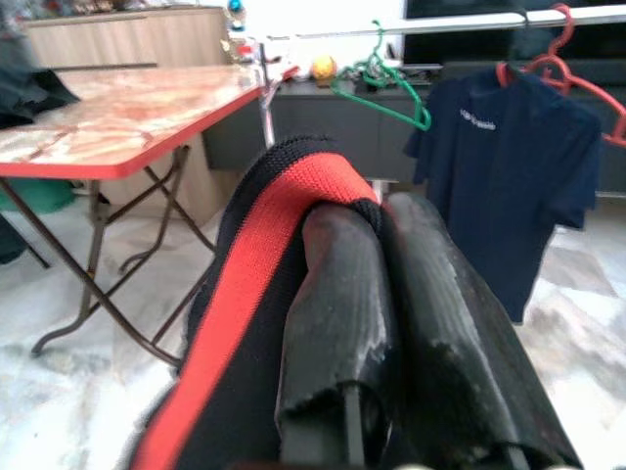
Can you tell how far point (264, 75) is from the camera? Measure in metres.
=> 0.824 m.
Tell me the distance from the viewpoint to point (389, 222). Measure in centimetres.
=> 8.7 cm.
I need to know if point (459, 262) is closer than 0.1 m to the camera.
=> Yes.
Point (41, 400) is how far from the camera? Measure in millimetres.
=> 1003 mm.
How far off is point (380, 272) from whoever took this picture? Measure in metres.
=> 0.067 m.
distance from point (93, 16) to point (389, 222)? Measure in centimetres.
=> 174.1 cm.
